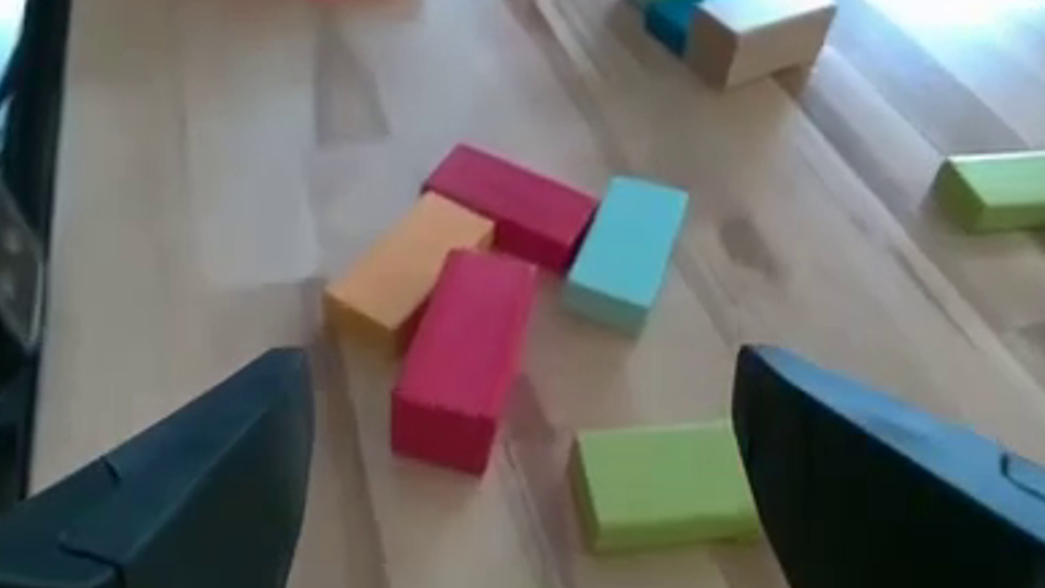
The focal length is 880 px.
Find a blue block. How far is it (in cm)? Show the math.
Location: (617, 271)
Edges: (586, 238), (666, 264)
Span in pixels = √((666 − 586)² + (264 − 238)²) = 84 px
Actual span ≈ 2.8 cm
Depth = focal length × actual span / span in pixels = 880 × 2.8 / 84 = 29.3 cm
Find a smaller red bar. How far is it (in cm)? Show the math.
Location: (463, 360)
Edges: (429, 461), (495, 255)
Span in pixels = √((495 − 429)² + (461 − 255)²) = 216 px
Actual span ≈ 6.6 cm
Depth = focal length × actual span / span in pixels = 880 × 6.6 / 216 = 26.9 cm
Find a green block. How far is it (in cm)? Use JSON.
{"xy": [1019, 190], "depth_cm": 33.4}
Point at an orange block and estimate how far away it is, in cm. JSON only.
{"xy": [376, 295], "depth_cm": 28.4}
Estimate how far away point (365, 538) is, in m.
0.242
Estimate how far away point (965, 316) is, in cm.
30.7
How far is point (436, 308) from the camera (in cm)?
26.4
